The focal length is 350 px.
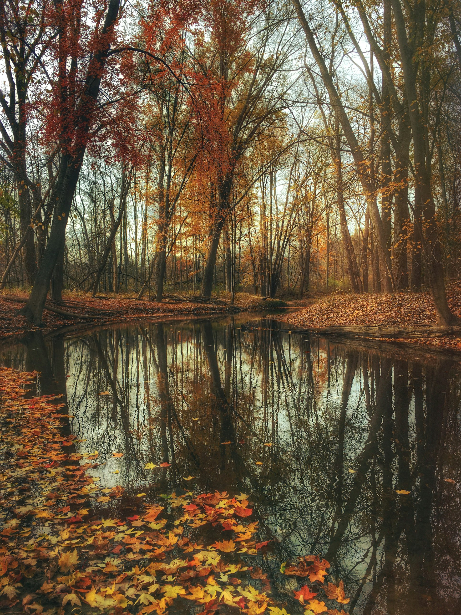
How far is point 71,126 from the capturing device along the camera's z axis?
11.1m

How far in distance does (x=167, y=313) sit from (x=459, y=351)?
1578 centimetres

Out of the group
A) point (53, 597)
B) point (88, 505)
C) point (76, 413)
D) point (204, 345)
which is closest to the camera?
point (53, 597)

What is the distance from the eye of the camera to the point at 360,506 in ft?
9.28

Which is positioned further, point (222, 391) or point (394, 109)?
point (394, 109)

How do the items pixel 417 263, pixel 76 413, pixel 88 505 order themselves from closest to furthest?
pixel 88 505
pixel 76 413
pixel 417 263

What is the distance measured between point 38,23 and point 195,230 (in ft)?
52.5

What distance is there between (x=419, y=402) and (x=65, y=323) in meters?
13.7

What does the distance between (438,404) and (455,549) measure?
10.9 feet

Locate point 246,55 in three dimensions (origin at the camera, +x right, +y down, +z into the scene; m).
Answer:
(0.97, -14.84, 20.77)

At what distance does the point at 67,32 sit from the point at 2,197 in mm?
6276

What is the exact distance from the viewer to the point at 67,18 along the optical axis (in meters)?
11.2

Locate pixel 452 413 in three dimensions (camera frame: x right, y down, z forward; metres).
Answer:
(3.10, 1.47, 4.91)

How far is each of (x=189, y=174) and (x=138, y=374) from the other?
18.2 meters

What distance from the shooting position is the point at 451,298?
44.2 ft

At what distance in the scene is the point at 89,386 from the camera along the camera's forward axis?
244 inches

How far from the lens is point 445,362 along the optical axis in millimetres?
7961

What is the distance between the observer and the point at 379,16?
1107 centimetres

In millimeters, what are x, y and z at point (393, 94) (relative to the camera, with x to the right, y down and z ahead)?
(6533, -8557, 14141)

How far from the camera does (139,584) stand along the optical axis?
1986mm

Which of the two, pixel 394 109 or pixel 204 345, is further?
pixel 394 109

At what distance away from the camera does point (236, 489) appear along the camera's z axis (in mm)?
3070
